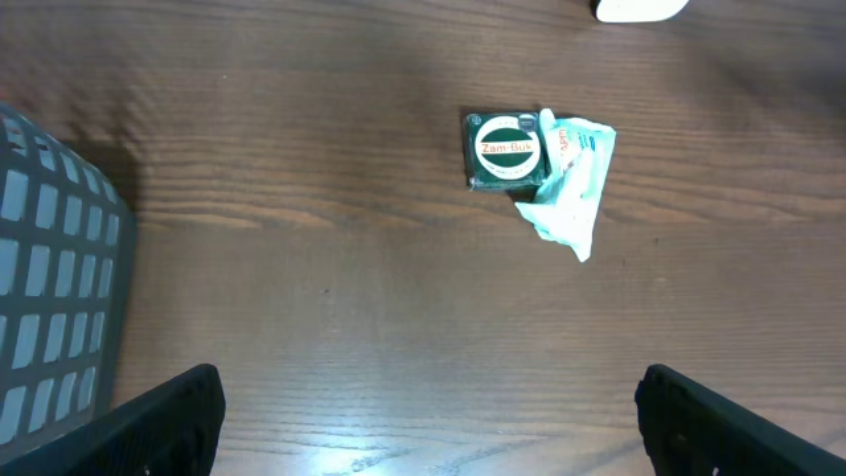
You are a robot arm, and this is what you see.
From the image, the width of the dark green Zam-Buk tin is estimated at 65 mm.
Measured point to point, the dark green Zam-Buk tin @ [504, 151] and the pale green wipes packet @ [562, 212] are 70 mm apart.
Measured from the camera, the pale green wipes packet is 346 mm away.
